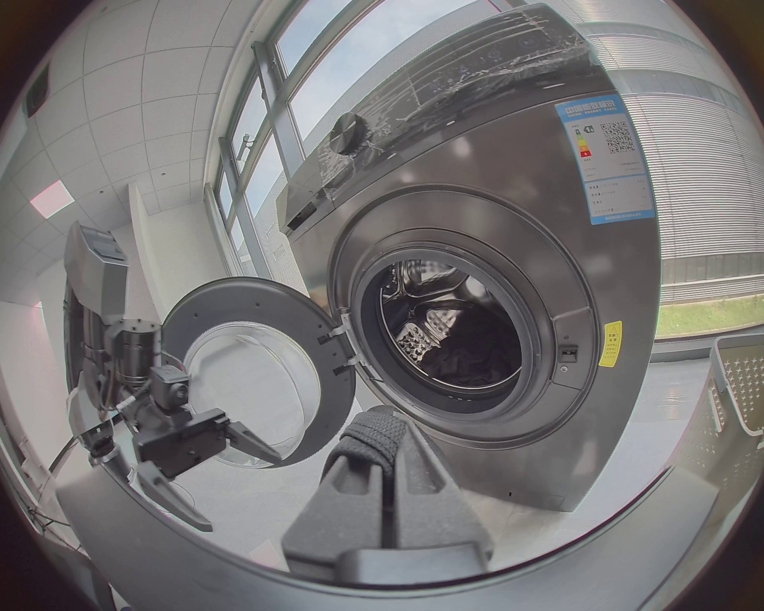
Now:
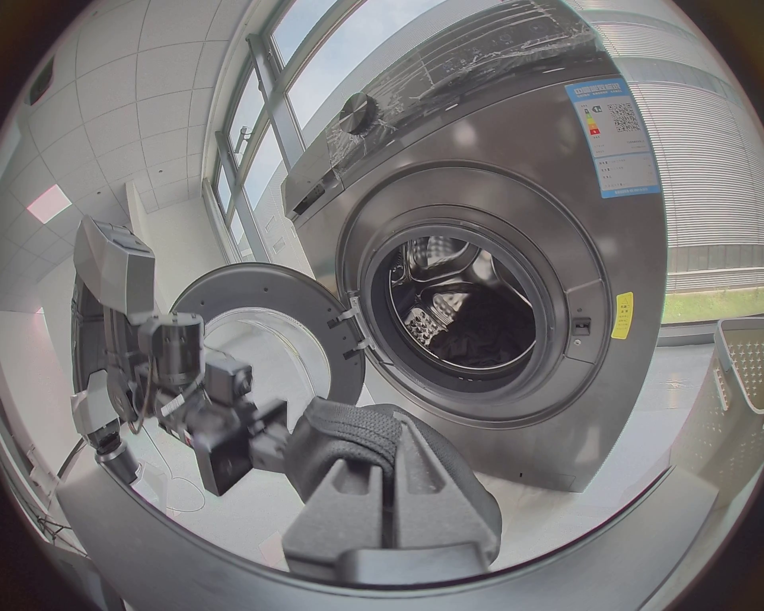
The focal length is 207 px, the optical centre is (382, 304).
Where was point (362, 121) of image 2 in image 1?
[351, 142]
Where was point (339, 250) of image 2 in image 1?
[330, 267]
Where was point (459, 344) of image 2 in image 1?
[450, 362]
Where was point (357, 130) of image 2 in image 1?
[346, 151]
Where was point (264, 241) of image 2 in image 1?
[264, 249]
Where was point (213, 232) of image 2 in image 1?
[214, 238]
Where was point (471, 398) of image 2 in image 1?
[459, 418]
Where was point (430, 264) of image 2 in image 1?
[424, 279]
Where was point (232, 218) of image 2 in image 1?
[233, 224]
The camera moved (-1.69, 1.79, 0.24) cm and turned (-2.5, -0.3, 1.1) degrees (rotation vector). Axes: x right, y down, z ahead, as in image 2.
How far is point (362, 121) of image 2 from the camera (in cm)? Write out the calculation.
Match in image 1: (351, 142)
Lens distortion: too large to triangulate
Estimated depth ≈ 21.2 cm
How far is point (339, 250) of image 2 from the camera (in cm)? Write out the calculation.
Match in image 1: (330, 267)
Lens distortion: small
Corrected for the turn = (330, 267) rotated by (2.5, 0.3, -1.1) degrees = (330, 259)
Disparity in x = 330 − 339 = -9 px, too small to triangulate
Estimated depth ≈ 38.5 cm
